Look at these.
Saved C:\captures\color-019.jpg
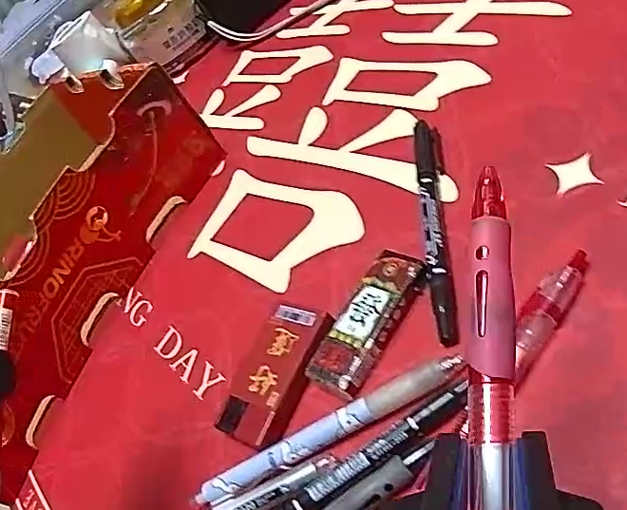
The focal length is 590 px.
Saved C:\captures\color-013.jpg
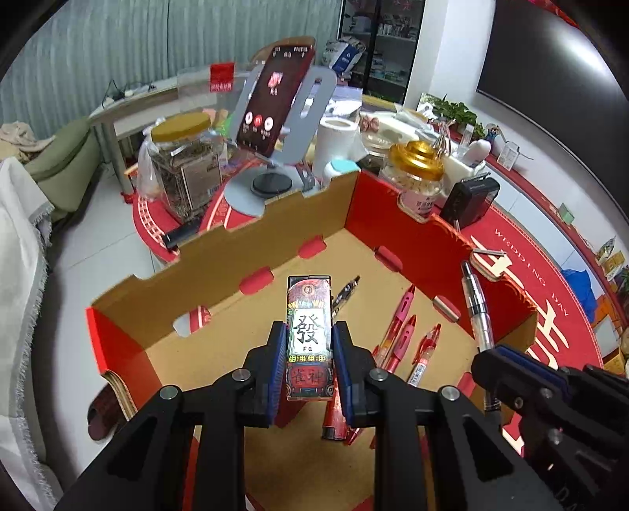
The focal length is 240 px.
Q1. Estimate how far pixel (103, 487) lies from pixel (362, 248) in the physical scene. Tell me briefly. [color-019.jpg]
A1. Straight line: 19.4 cm.

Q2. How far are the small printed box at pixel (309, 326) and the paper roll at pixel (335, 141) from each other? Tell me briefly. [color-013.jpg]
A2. Just about 30.5 cm.

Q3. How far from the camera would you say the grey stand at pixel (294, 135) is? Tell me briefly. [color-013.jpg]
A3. Depth: 24.8 cm.

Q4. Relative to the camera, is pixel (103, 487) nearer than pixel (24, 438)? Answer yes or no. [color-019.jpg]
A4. Yes.

